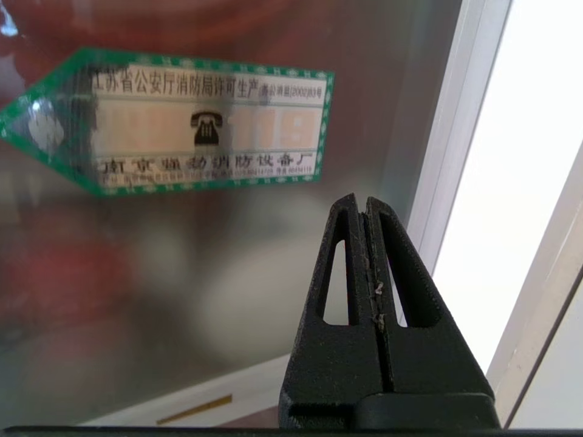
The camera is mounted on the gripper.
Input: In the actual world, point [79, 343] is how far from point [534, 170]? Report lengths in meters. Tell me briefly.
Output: The 3D distance between point [79, 343] and point [534, 170] comes to 0.481 m.
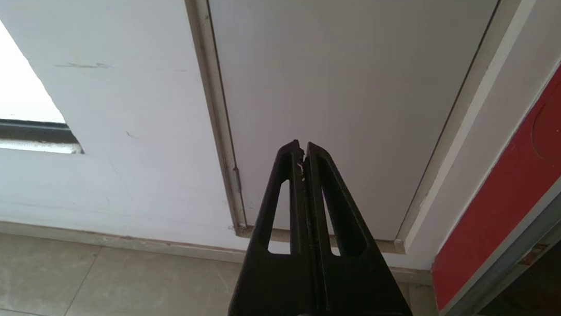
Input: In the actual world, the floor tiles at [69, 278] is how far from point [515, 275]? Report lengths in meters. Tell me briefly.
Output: The 3D distance between the floor tiles at [69, 278] and point [515, 275] comes to 1.439 m.
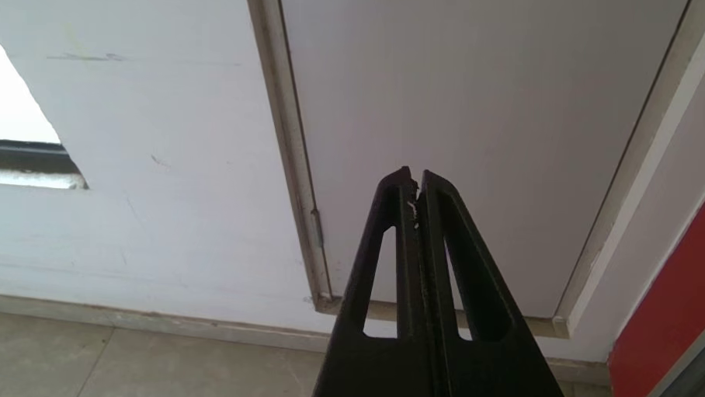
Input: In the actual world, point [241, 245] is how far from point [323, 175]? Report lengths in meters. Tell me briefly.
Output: The 3D distance between point [241, 245] and point [323, 175] comes to 0.264 m.
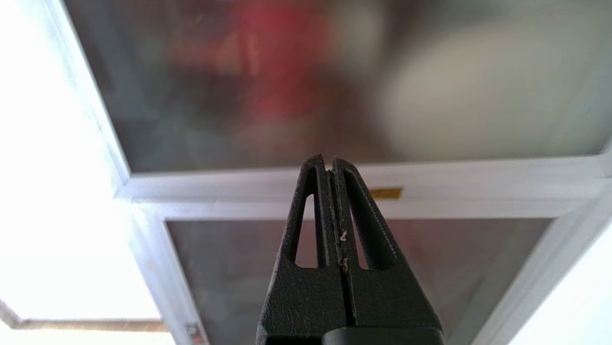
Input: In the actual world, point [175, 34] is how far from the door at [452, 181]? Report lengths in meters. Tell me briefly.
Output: The 3D distance between point [175, 34] and the door at [452, 181] comes to 0.352 m.
